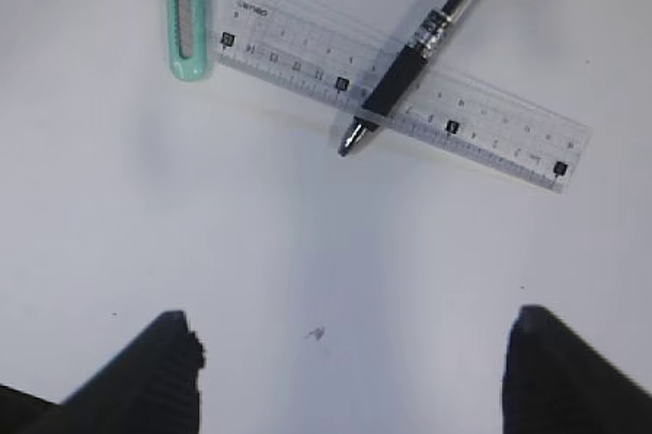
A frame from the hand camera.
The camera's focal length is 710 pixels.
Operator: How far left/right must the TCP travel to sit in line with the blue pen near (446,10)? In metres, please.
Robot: Looks like 0.046 metres to the right.
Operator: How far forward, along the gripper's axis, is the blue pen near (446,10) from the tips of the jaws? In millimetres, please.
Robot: The blue pen near (446,10): 197 millimetres.
